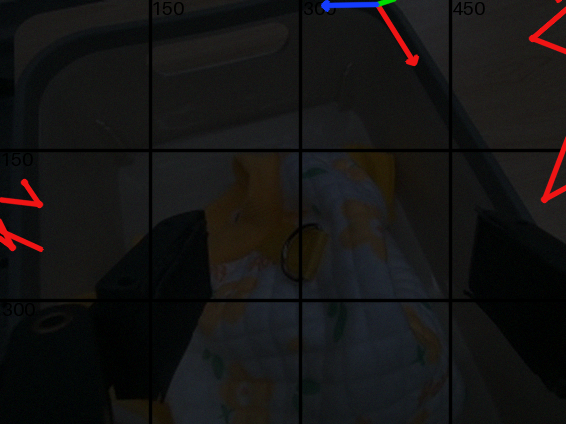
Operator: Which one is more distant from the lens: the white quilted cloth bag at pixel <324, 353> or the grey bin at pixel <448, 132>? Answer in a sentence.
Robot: Of the pair the white quilted cloth bag at pixel <324, 353> and the grey bin at pixel <448, 132>, the one farther out is the grey bin.
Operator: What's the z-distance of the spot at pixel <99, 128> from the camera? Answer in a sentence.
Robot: The image puts the spot at pixel <99, 128> at a depth of 23.3cm.
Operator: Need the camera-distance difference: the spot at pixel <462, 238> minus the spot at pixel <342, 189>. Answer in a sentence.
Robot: The spot at pixel <462, 238> is farther from the camera than the spot at pixel <342, 189> by 2.5cm.
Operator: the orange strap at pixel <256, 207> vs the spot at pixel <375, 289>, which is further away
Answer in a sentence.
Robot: Measured from the camera, the farther of the orange strap at pixel <256, 207> and the spot at pixel <375, 289> is the orange strap at pixel <256, 207>.
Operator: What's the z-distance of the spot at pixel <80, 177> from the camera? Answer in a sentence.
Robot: The distance from the camera to the spot at pixel <80, 177> is 21.1cm.
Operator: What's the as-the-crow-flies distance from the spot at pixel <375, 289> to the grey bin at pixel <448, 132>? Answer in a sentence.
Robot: The actual distance between the spot at pixel <375, 289> and the grey bin at pixel <448, 132> is close to 9.3cm.
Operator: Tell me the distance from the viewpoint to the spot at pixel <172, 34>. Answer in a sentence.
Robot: The image puts the spot at pixel <172, 34> at a depth of 20.6cm.
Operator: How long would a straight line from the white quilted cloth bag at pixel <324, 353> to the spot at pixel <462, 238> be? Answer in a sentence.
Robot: The distance of the white quilted cloth bag at pixel <324, 353> from the spot at pixel <462, 238> is about 9.7cm.
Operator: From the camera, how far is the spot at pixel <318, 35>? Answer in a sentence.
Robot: The camera is separated from the spot at pixel <318, 35> by 23.1cm.
